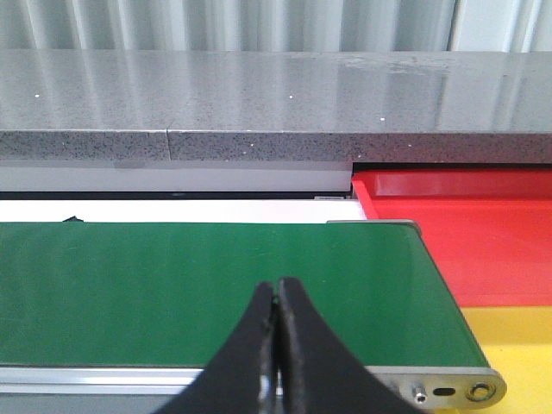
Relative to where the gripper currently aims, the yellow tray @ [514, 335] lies 7.2 inches to the right and 5.7 inches down.
